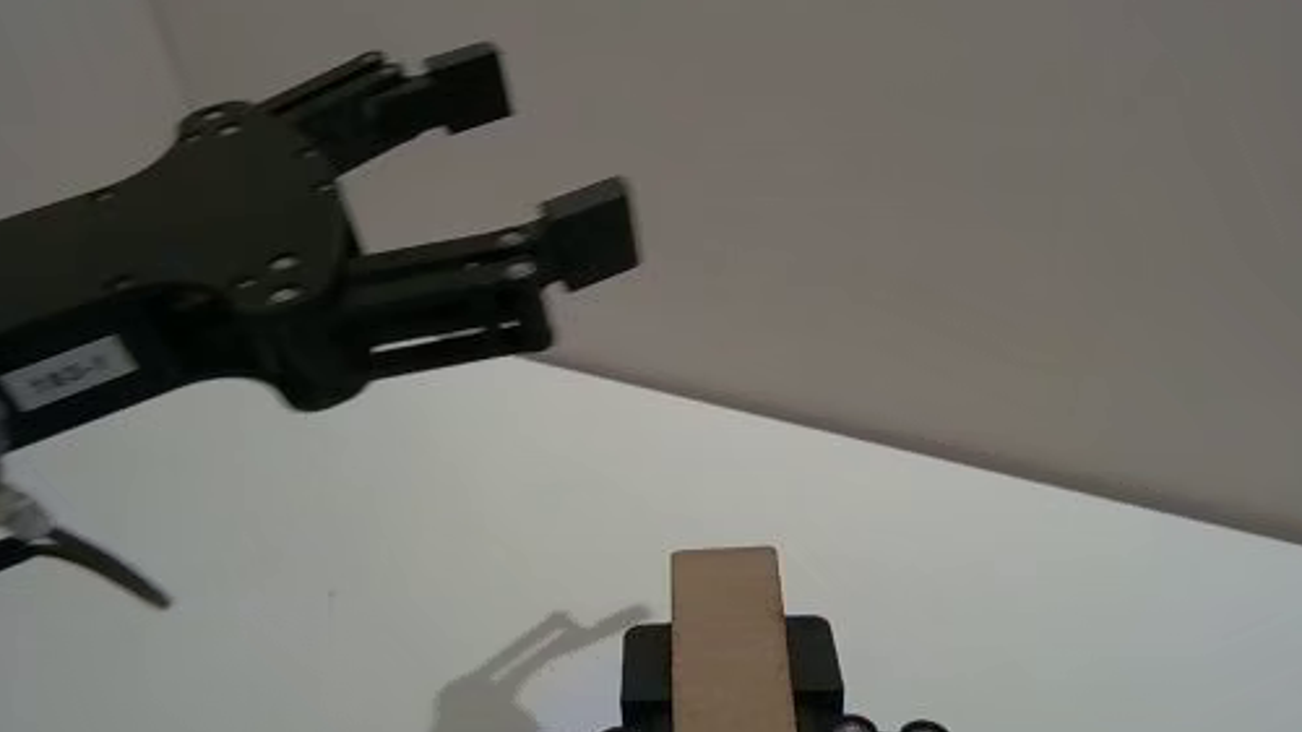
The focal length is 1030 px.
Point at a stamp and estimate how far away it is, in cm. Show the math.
Location: (725, 702)
Edge pixels: (671, 707), (794, 702)
Apparent size = √((794 - 671)² + (707 - 702)²) = 123 px
Actual size ≈ 1.8 cm
Depth = focal length × actual size / apparent size = 1030 × 1.8 / 123 = 15.1 cm
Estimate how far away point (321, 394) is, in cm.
20.0
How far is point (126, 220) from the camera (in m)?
0.204
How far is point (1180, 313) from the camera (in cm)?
38.2
